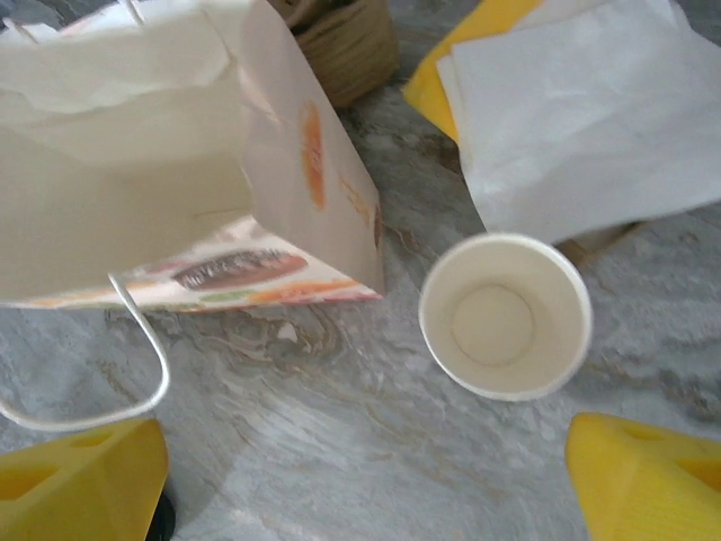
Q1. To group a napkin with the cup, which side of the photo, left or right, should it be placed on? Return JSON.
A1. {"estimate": "right"}

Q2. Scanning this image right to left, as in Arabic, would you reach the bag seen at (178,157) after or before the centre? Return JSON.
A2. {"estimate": "after"}

